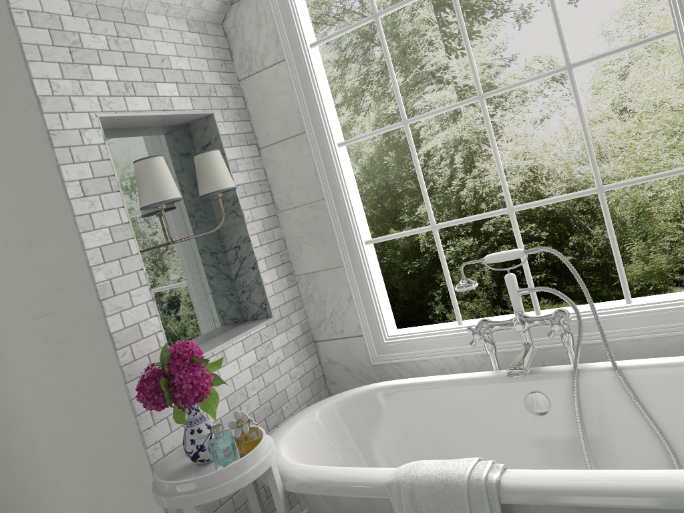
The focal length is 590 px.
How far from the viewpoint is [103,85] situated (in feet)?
8.12

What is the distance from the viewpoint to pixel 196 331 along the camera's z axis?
2.87 meters

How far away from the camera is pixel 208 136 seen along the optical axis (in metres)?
3.05

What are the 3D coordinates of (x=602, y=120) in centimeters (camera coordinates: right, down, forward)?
(308, -131, 701)

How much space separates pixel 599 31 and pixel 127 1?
19.3 feet

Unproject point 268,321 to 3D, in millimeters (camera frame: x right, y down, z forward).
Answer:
(-374, 460, 3026)

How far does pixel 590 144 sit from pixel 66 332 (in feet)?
7.48

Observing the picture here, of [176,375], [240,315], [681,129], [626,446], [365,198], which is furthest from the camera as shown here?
[365,198]

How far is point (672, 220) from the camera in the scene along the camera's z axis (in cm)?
684

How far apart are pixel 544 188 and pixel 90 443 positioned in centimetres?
634

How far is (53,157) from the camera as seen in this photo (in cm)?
223

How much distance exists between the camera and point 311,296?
3.26 meters

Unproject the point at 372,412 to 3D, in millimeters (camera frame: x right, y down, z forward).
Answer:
(143, 848, 2776)

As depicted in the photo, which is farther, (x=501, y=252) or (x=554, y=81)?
(x=554, y=81)

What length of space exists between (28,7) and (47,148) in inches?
21.5

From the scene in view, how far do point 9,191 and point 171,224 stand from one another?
71 centimetres

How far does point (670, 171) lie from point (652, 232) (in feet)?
17.1

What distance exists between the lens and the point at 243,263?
3096 millimetres

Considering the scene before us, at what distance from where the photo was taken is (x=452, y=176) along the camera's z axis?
26.4 feet

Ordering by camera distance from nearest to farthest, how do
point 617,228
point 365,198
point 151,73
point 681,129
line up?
point 151,73 → point 681,129 → point 617,228 → point 365,198

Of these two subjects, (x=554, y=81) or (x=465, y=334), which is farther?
(x=554, y=81)

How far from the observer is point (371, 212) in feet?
28.8

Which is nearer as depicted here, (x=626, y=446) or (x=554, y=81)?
(x=626, y=446)
